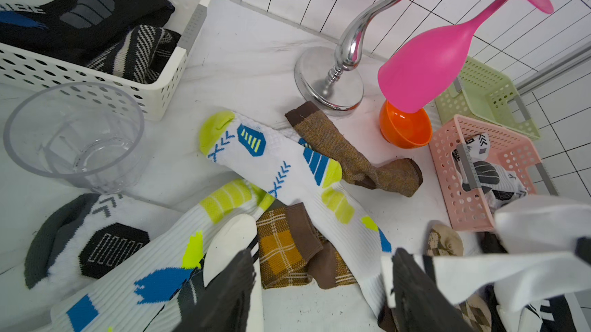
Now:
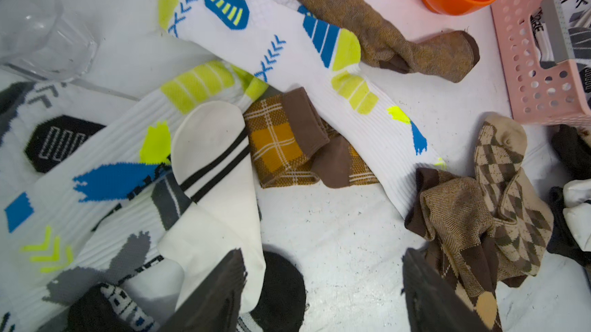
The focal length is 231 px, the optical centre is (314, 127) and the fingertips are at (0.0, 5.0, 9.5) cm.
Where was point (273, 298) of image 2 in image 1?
out of view
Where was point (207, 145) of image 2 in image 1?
[228, 250]
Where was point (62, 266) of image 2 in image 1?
out of view
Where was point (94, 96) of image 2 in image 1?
[141, 205]
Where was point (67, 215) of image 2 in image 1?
[127, 317]
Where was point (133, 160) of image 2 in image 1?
[177, 265]
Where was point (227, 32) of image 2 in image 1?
[250, 158]
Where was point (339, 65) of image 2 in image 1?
[327, 183]
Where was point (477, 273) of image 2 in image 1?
out of view
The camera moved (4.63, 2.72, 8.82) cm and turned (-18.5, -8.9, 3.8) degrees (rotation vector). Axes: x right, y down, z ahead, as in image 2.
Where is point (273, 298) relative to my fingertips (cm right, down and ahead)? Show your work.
Match in image 1: out of view, so can't triangulate
Depth by eye ≈ 19.6 cm
Right of the camera ≈ -3.5 cm
Down from the camera ≈ 13.6 cm
Offset = (right, down, depth) - fingertips = (-3.5, 13.6, 19.6) - (0.0, 5.0, 9.5) = (-3.5, 8.6, 10.1) cm
Is that point where the fingertips would close? no
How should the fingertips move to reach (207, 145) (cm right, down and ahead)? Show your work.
Match in image 1: (228, 250)
Lens distortion: small
With the camera's turn undone = (228, 250) rotated by (18.5, 8.9, -3.8) degrees = (279, 166)
Parallax in x = 279 - 207 = 72 px
Pixels from centre = 279 - 314 = -35 px
Depth = (focal length · move right - pixels from centre · move ahead) / parallax = (231 · 4.63 - (-35) · 8.82) / 72 = (1069.53 - (-308.7)) / 72 = 1378.23 / 72 = 19.1 cm
Right of the camera = (x - centre x) · depth / focal length = (207 - 314) · 19.1 / 231 = -8.8 cm
Down from the camera = (y - centre y) · depth / focal length = (145 - 127) · 19.1 / 231 = 1.5 cm
Offset = (right, down, depth) - fingertips = (-8.8, 1.5, 19.1) - (0.0, 5.0, 9.5) = (-8.8, -3.5, 9.6) cm
Is that point where the fingertips would close? no
